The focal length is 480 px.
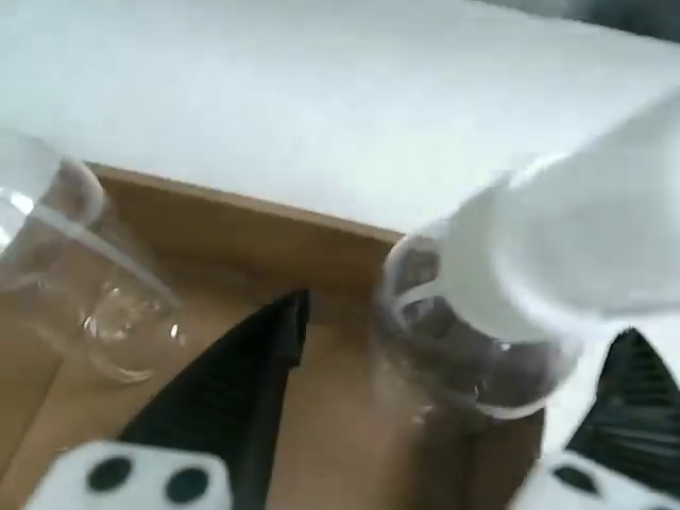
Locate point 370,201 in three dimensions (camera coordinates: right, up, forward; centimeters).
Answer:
(0.9, 2.5, 21.8)

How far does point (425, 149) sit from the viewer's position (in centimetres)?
23.2

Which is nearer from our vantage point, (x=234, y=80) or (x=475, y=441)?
(x=475, y=441)

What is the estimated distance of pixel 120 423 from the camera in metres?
0.17

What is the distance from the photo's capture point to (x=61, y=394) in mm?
175

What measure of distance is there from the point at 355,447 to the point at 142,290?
100 millimetres

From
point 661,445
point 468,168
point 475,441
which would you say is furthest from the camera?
point 468,168

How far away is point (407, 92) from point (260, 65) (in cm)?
8.0

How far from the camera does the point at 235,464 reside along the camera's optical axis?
0.282 ft

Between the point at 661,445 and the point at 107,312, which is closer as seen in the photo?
the point at 661,445

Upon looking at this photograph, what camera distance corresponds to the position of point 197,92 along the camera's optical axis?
0.25 metres

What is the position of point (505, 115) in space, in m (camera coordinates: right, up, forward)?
(0.078, 0.071, 0.242)

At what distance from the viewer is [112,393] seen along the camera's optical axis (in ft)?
0.58

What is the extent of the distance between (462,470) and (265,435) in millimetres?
98

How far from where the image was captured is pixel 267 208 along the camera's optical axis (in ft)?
0.51

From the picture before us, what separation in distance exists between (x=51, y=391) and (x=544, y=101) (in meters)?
0.25

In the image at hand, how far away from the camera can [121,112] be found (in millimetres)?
244

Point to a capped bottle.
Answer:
(488, 275)
